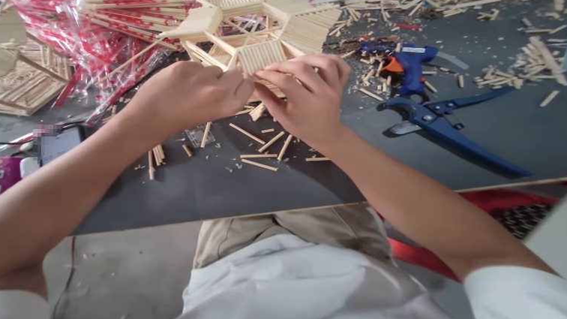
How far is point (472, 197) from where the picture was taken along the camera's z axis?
24.73 inches

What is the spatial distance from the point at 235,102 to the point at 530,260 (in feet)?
1.116

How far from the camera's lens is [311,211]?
1.373ft

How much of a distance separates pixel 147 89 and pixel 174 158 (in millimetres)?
193

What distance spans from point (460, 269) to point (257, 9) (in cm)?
45.7

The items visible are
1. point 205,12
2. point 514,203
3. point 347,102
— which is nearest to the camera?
point 205,12

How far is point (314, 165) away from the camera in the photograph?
13.98 inches

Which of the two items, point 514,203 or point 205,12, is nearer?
point 205,12

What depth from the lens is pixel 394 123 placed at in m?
0.376

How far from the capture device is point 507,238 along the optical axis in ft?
0.991

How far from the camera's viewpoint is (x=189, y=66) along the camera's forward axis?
0.559ft

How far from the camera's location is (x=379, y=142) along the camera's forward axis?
378 millimetres

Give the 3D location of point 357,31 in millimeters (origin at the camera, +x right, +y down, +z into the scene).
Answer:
(133, -301, 395)

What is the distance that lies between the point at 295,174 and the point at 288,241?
0.161 m

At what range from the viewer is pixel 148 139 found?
19.9 cm

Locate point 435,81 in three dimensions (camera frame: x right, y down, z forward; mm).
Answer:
(235, -166, 390)

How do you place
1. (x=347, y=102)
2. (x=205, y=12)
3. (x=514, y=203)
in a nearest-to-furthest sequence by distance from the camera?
(x=205, y=12), (x=347, y=102), (x=514, y=203)

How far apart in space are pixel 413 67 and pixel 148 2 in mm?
493

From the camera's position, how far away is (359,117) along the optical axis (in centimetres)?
37.3

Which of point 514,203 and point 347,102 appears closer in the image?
point 347,102

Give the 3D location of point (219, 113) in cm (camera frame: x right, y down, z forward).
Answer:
(-5.7, -5.4, 19.6)

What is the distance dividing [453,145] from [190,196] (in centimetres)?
37.5
